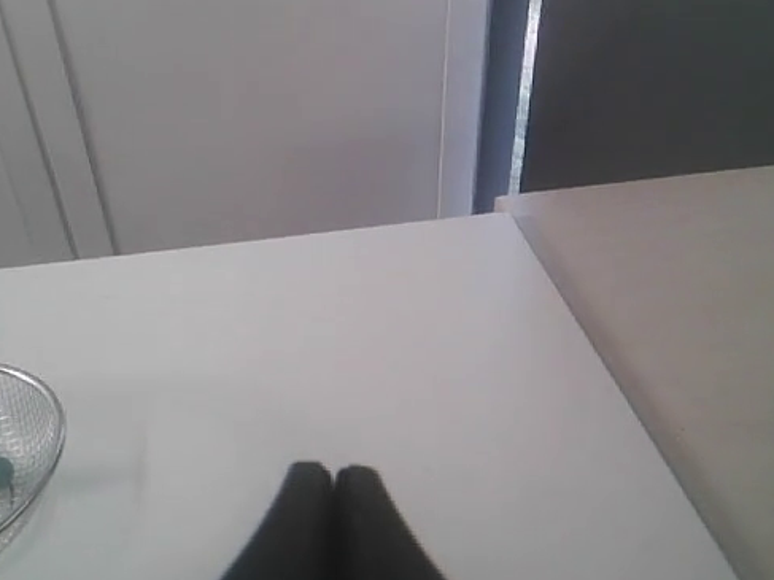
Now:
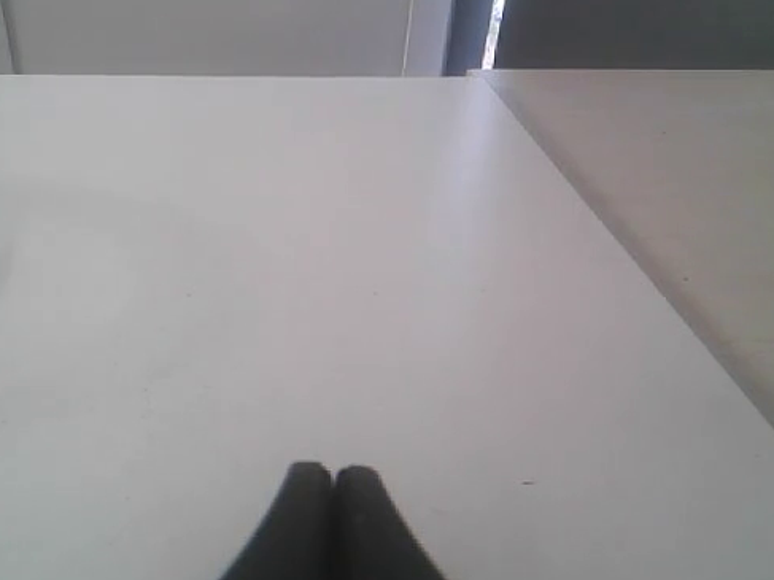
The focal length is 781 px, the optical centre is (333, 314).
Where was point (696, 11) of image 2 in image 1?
[706, 101]
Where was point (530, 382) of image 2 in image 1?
[553, 550]
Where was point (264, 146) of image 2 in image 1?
[329, 314]
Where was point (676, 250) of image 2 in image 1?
[676, 397]
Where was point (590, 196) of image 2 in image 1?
[604, 342]
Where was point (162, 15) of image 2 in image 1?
[228, 157]
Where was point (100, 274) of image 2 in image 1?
[217, 467]
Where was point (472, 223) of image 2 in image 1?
[504, 384]
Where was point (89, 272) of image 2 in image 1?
[208, 466]
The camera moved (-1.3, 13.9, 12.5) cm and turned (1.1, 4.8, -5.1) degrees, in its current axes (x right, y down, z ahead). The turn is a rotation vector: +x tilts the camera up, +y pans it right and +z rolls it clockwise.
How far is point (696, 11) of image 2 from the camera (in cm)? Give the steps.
In image 1: (706, 101)
Lens distortion: small
Corrected for the turn = (706, 101) rotated by (-1.1, -4.8, 5.1) degrees = (643, 154)
Parallax in y = 154 - 11 = 143 px
Pixels from centre = 154 - 314 = -160 px
Depth = (focal length * move down - pixels from centre * move ahead) / parallax = (781 * 13.9 - (-160) * 12.5) / 143 = (10855.9 - (-2000)) / 143 = 12855.9 / 143 = 89.9 cm
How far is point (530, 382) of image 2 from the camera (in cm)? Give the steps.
In image 1: (553, 550)
Lens distortion: small
Corrected for the turn = (553, 550) rotated by (-1.1, -4.8, 5.1) degrees = (463, 577)
Parallax in y = 577 - 382 = 195 px
Pixels from centre = 577 - 314 = 263 px
Depth = (focal length * move down - pixels from centre * move ahead) / parallax = (781 * 13.9 - 263 * 12.5) / 195 = (10855.9 - 3287.5) / 195 = 7568.4 / 195 = 38.8 cm
